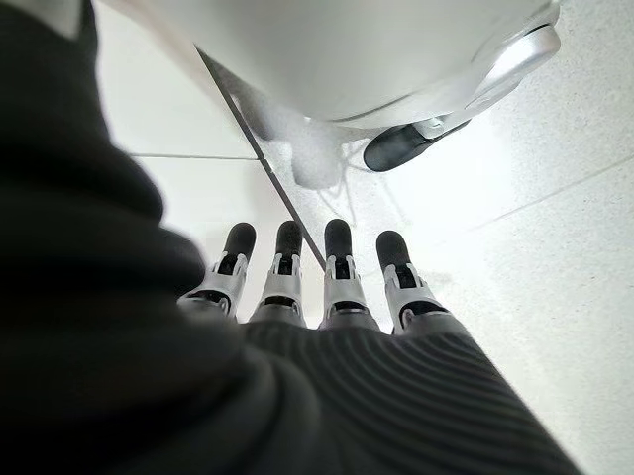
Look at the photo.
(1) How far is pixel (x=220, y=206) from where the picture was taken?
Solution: approx. 36.5 centimeters
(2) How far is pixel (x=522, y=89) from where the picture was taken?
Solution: approx. 49.5 centimeters
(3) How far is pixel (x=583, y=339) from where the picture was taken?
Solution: approx. 53.8 centimeters
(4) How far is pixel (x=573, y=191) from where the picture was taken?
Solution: approx. 50.2 centimeters
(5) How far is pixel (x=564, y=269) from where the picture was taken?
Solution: approx. 52.7 centimeters
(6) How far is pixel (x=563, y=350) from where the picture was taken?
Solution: approx. 55.0 centimeters
